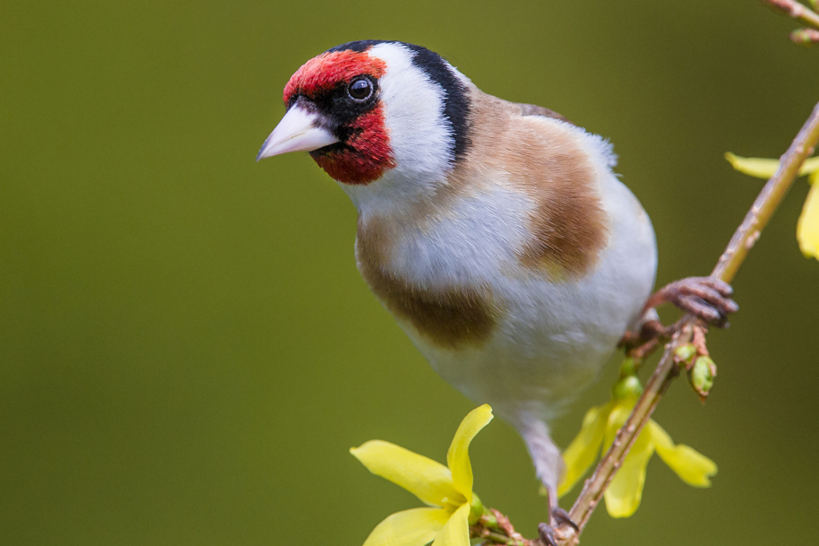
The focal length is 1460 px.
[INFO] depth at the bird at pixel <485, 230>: 8 inches.
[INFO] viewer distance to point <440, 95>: 8 inches.
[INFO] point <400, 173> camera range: 8 inches.
